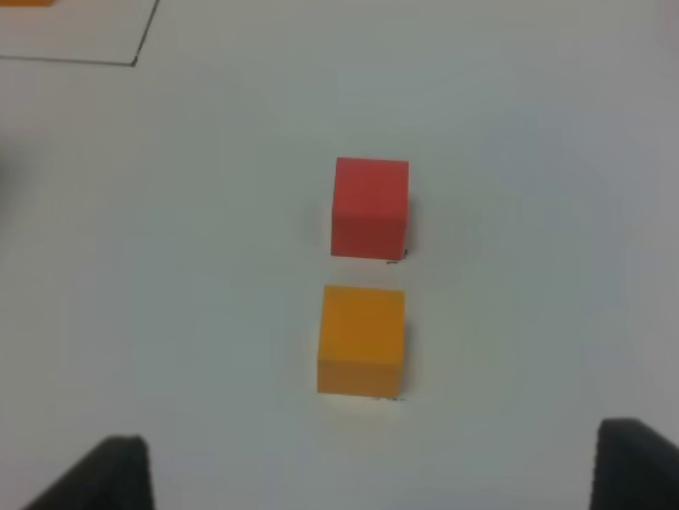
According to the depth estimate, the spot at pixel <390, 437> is 37.9 cm from the camera.
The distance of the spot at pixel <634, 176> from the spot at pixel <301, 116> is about 21.5 cm.
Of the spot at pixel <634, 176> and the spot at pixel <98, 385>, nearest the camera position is the spot at pixel <98, 385>.
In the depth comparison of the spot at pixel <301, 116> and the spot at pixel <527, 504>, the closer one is the spot at pixel <527, 504>.
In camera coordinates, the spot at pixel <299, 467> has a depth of 36.9 cm.
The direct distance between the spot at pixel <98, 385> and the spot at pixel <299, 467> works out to 11.2 cm.
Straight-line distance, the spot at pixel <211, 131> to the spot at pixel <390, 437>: 23.1 cm.
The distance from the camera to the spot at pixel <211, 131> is 49.5 cm.
